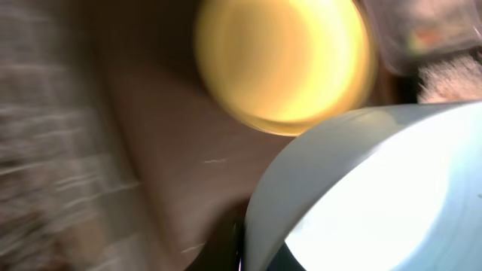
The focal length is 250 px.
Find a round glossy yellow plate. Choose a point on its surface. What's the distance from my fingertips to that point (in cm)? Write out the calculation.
Where the fingertips would meet: pixel (240, 222), depth ≈ 9.5 cm
Round glossy yellow plate: pixel (285, 57), depth ≈ 27.8 cm
Ahead = object depth − fingertip depth = 27.8 − 9.5 = 18.3 cm
Right of the fingertips ≈ 4.9 cm
Down from the fingertips ≈ -12.3 cm
Distance = √(ahead² + right² + down²) = √(18.3² + 4.9² + (-12.3)²) = 22.6 cm
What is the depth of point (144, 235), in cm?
24.9
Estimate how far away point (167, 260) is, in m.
0.255
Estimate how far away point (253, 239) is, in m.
0.073
